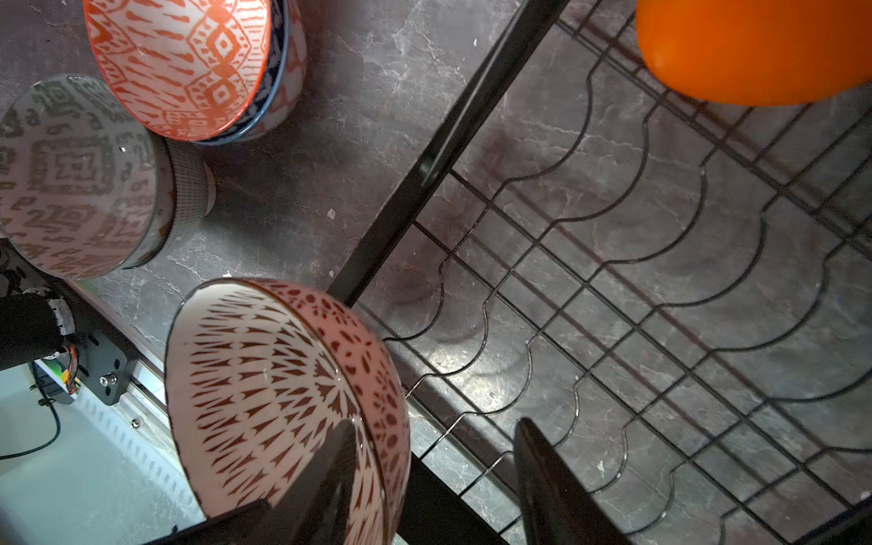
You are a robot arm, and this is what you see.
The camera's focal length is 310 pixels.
1. The gripper tips — how far from the blue-rimmed bowl near (x=270, y=82)? No need to be exact. Don't use digits.
One hundred eighty-three millimetres
2. The gripper tips — how far from the dish rack near (x=606, y=271)? No need to be exact. Don't use digits.
One hundred fifty-six millimetres
